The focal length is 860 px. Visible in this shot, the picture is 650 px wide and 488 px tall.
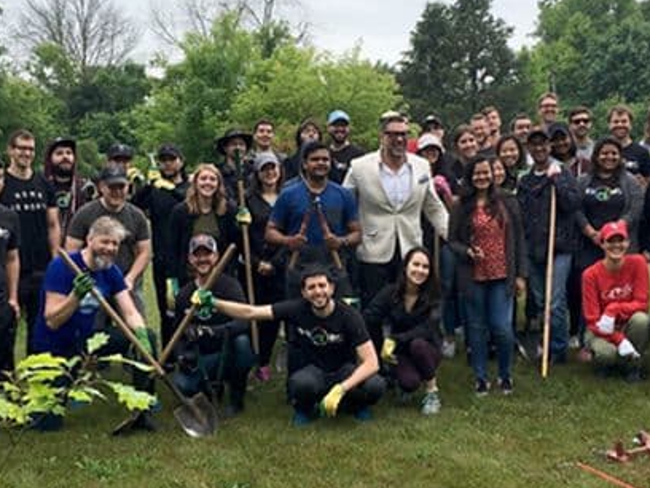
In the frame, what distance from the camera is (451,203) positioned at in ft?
23.7

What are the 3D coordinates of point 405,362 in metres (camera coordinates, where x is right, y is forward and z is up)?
(0.59, 6.29, -0.88)

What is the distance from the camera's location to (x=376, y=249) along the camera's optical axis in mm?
6720

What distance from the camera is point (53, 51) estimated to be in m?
46.0

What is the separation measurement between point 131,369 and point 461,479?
3.02 m

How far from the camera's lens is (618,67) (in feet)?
188

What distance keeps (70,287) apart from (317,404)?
1.90m

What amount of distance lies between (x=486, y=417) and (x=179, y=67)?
84.9 feet

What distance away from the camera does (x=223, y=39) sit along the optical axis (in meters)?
30.5

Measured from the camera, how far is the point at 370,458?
525 centimetres

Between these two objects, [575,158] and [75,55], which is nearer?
[575,158]

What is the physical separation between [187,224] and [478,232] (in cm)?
227

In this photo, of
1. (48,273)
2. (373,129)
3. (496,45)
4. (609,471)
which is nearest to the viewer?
(609,471)

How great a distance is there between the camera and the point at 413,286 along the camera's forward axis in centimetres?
632

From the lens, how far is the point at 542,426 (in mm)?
5757

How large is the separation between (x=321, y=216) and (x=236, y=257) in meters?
0.98

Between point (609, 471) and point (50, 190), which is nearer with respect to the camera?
point (609, 471)

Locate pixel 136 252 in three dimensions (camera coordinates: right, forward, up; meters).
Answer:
(-1.46, 6.65, -0.07)

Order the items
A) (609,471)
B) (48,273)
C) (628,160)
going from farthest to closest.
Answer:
1. (628,160)
2. (48,273)
3. (609,471)

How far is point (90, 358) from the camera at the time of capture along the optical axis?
3.28m

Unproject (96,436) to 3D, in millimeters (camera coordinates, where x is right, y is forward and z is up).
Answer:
(-1582, 5913, -1330)

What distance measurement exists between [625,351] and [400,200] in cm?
209

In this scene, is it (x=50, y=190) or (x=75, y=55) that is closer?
(x=50, y=190)
